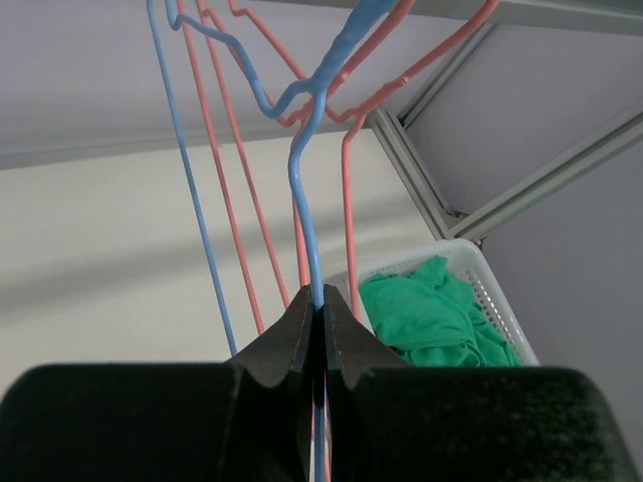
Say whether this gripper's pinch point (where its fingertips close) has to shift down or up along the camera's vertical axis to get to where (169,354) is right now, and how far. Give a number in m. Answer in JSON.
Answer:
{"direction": "down", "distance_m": 0.118}

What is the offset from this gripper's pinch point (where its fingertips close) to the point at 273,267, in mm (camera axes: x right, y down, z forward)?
(-72, 13, 433)

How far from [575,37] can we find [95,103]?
2.308 feet

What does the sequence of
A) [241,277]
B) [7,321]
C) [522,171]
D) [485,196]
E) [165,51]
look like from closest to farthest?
[7,321]
[165,51]
[241,277]
[522,171]
[485,196]

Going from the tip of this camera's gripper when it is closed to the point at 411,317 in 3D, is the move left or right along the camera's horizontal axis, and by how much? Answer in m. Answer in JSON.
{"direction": "right", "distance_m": 0.118}

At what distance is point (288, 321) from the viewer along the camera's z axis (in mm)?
104

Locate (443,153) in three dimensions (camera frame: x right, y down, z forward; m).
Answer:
(0.259, -0.204, 0.851)

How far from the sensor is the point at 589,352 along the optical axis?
0.687 meters

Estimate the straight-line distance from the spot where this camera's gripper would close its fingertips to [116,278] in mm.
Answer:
446

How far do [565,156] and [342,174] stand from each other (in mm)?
354

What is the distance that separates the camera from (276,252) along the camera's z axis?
616 millimetres

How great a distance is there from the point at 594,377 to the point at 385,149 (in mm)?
572

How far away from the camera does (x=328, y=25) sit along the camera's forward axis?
56.8cm

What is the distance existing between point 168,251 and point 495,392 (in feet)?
1.854

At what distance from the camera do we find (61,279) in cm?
48.1

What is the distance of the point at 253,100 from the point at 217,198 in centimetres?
17.3

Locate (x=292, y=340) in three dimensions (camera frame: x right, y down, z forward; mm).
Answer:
(-7, 22, 91)

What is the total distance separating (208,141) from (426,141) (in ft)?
1.586

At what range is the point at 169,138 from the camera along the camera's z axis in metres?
0.625

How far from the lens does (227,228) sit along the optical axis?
599 mm

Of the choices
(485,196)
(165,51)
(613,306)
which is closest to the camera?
(165,51)

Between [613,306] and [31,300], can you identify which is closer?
[31,300]

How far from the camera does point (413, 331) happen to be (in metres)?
0.517

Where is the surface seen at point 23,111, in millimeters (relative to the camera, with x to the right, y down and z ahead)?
(-369, -166, 479)

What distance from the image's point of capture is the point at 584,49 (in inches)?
23.29

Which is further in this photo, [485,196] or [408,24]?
[485,196]

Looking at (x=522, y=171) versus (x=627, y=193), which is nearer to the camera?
(x=627, y=193)
